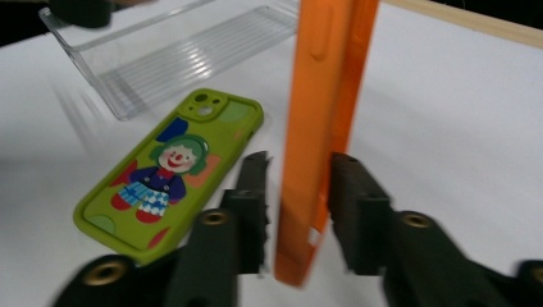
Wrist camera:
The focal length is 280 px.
To end up at the green phone case at <136, 212>, should the orange case at <336, 21> be nudged left or right?
left
which way does the green phone case at <136, 212> move in the image to get to the orange case at <336, 21>, up or down?
up
Relative to where the orange case at <336, 21> is, is the green phone case at <136, 212> farther from the lens or closer to it?
farther
